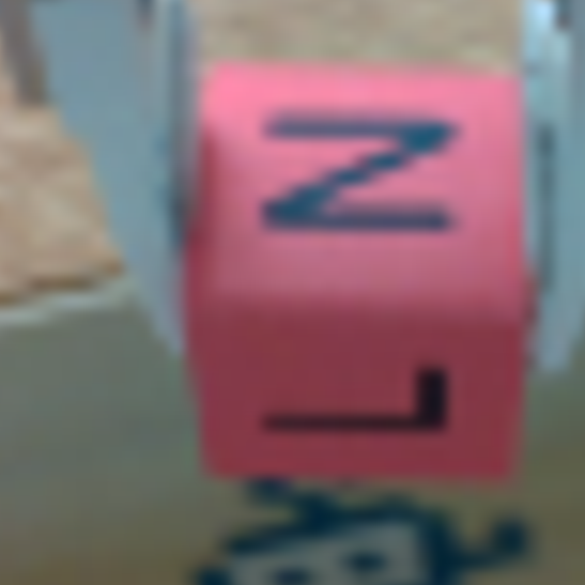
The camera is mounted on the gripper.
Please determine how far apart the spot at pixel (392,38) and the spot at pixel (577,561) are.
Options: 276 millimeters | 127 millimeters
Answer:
127 millimeters
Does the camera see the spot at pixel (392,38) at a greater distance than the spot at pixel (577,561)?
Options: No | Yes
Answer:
No
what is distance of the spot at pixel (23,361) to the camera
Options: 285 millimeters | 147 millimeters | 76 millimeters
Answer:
285 millimeters
